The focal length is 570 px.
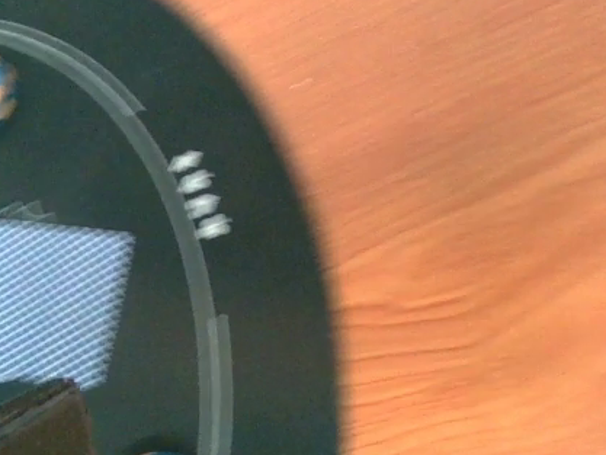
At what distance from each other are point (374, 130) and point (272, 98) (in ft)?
0.152

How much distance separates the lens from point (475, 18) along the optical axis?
21.4 cm

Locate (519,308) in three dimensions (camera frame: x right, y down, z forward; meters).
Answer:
(0.073, 0.028, 0.187)

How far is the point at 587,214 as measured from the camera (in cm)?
18.6

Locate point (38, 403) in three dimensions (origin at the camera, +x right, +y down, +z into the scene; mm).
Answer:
(-39, 26, 89)

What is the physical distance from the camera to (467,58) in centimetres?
21.2

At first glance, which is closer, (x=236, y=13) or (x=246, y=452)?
(x=246, y=452)

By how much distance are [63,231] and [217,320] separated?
8.4 cm

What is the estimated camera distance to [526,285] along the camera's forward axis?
0.188 m

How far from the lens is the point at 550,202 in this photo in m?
0.191

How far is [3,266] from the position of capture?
26.0cm

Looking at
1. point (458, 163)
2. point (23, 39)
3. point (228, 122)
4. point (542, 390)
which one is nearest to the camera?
point (542, 390)

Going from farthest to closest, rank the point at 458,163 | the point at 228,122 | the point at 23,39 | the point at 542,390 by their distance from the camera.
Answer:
1. the point at 23,39
2. the point at 228,122
3. the point at 458,163
4. the point at 542,390

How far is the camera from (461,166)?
20.4 centimetres

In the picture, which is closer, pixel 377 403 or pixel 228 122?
pixel 377 403

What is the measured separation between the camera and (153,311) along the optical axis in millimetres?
231

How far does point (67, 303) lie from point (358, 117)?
142mm

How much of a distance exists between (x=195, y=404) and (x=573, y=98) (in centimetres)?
17.8

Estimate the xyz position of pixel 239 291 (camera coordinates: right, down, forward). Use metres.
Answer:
(-0.024, 0.024, 0.221)

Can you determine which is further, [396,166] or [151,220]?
[151,220]

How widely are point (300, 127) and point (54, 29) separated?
0.140 meters

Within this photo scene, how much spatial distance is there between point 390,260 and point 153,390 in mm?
103

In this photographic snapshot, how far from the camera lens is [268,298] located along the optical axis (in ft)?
0.710
